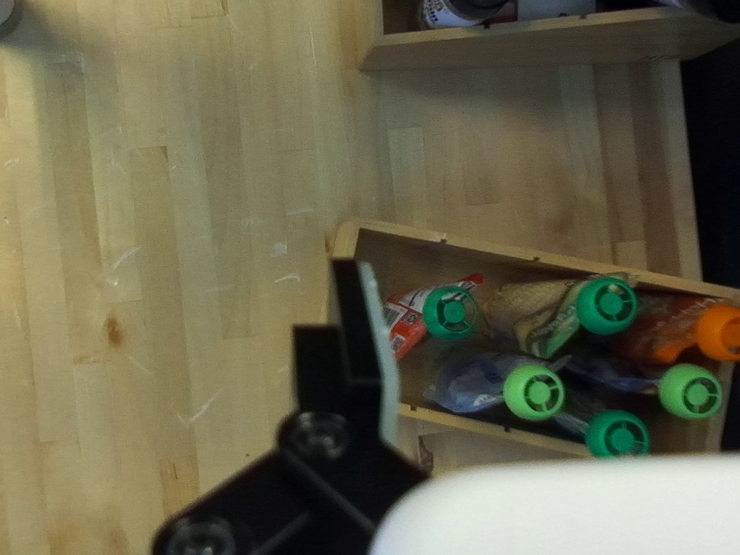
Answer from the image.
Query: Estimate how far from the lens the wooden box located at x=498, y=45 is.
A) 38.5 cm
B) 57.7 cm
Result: B
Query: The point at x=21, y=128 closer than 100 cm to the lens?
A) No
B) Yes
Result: B
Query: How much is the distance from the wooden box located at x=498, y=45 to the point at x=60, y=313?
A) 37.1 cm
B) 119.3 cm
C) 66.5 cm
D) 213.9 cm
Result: A
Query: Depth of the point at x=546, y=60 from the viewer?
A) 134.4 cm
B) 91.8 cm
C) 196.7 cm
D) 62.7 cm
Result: D
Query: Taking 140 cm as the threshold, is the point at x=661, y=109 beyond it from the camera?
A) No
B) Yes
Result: A
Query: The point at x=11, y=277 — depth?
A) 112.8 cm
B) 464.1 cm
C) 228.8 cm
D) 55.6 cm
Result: D
